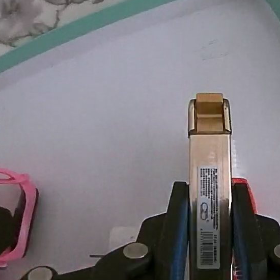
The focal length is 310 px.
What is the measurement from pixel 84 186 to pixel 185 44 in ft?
0.359

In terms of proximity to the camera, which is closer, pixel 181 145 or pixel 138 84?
pixel 181 145

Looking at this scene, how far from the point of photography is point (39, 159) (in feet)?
0.650

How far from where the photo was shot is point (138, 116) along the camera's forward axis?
0.614ft

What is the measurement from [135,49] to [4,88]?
11.0 cm

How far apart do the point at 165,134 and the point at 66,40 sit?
96mm

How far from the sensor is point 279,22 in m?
0.168

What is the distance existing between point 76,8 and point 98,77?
8.1 centimetres

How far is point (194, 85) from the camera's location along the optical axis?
0.183 metres

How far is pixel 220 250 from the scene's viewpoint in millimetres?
101

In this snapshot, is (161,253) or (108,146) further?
(108,146)

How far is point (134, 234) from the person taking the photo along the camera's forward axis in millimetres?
144

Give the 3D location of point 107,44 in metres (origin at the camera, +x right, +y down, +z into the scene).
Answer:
(-0.025, -0.066, 0.213)

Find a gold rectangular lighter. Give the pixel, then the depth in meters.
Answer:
(210,198), 0.105 meters

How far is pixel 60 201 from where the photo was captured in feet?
0.603

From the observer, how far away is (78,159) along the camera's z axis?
0.189m

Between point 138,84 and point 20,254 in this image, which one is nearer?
point 20,254

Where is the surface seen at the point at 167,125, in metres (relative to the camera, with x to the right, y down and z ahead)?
(0.016, -0.009, 0.180)

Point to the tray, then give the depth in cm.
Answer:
(119, 19), 19.8 cm
